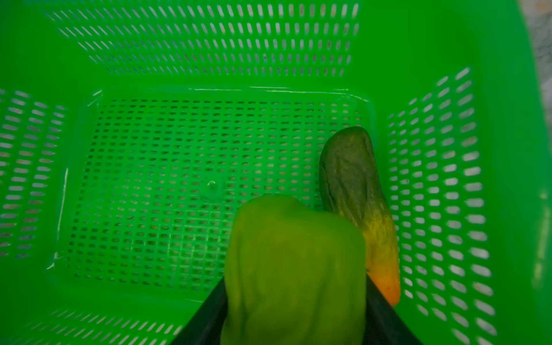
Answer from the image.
Who's farther from the camera here, the green basket @ (209, 39) or the spot at pixel (444, 285)?
The green basket @ (209, 39)
Who's farther from the camera here, the green-orange fruit @ (355, 185) or the green round fruit @ (295, 254)?
The green-orange fruit
Who's farther from the camera here, the spot at pixel (401, 13) or the spot at pixel (270, 45)?
The spot at pixel (270, 45)
Who's farther from the camera here, the spot at pixel (411, 21) or the spot at pixel (122, 147)?
The spot at pixel (122, 147)
